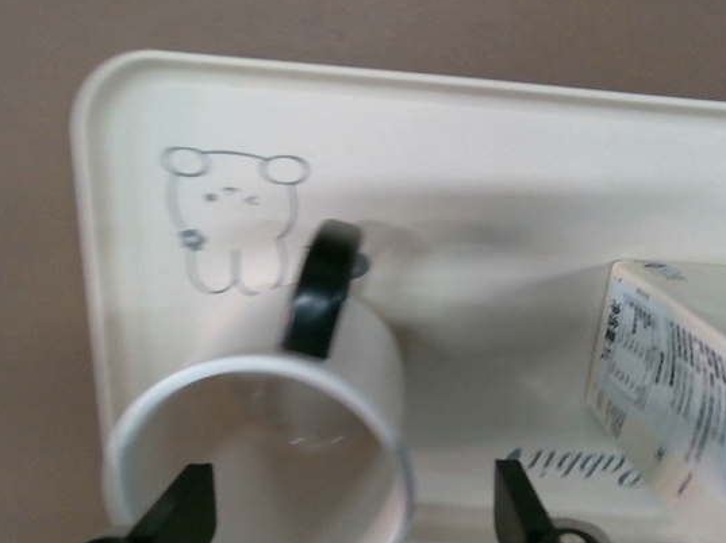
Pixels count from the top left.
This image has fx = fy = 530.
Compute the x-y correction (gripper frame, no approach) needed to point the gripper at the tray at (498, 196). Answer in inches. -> 2.2 right / 3.6 up
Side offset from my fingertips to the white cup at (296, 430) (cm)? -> 3.5 left
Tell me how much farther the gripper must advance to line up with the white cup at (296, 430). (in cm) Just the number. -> 8.9
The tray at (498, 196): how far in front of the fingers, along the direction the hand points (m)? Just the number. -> 0.066
